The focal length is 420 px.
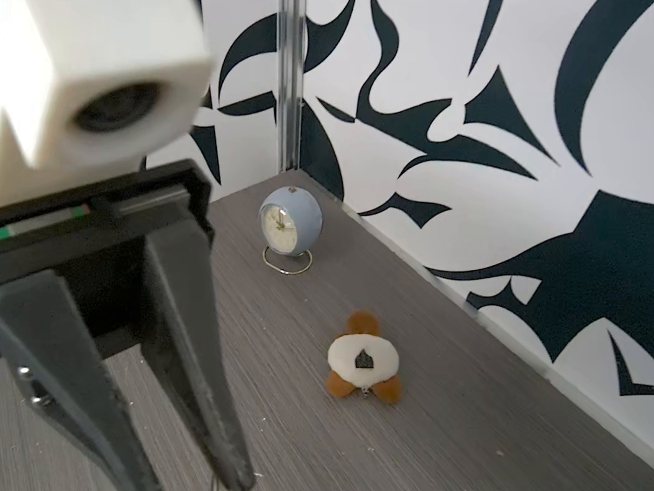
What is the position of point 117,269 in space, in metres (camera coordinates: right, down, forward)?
(-0.072, 0.007, 0.131)

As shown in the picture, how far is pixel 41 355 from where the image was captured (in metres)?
0.098

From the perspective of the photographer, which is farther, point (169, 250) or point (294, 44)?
point (294, 44)

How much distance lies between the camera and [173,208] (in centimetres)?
14.4

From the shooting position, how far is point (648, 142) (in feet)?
1.437

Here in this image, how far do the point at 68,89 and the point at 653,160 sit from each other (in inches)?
19.14

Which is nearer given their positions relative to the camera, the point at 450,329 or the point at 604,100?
the point at 604,100

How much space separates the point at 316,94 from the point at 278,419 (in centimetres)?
52.1

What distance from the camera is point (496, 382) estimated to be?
1.673ft

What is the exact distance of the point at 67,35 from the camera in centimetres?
5.9

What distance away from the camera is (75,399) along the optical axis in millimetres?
99

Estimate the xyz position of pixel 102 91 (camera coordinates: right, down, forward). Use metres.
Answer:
(-0.038, -0.024, 0.066)

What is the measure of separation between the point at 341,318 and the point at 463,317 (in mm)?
149

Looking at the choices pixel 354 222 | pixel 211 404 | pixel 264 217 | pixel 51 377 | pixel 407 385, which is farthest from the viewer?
pixel 354 222

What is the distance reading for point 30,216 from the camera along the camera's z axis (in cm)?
11.7

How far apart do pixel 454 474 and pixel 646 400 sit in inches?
8.09

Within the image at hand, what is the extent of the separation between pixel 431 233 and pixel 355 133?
19.2cm

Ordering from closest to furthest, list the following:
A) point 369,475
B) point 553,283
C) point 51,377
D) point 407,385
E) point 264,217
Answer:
point 51,377, point 369,475, point 407,385, point 553,283, point 264,217

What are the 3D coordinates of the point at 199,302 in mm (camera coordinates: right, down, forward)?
(-42, 18, 130)

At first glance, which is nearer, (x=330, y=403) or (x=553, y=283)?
(x=330, y=403)

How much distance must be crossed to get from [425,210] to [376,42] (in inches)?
8.74

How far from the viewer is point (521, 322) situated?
0.575 m

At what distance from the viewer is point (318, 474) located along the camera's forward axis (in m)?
0.404
